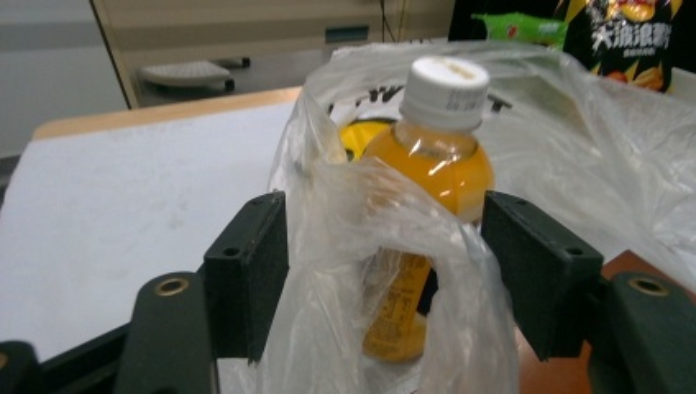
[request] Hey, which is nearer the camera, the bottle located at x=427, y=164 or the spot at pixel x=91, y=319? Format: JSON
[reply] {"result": "bottle located at x=427, y=164"}
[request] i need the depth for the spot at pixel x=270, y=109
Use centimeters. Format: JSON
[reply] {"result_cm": 45.4}
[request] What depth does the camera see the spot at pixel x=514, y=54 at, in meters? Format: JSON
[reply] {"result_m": 0.220}
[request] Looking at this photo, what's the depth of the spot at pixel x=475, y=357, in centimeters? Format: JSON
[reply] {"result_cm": 9.3}
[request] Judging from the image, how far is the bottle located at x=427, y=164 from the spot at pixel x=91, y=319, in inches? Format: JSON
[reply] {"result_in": 8.9}
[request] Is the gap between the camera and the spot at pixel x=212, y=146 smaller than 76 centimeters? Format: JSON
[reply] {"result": true}
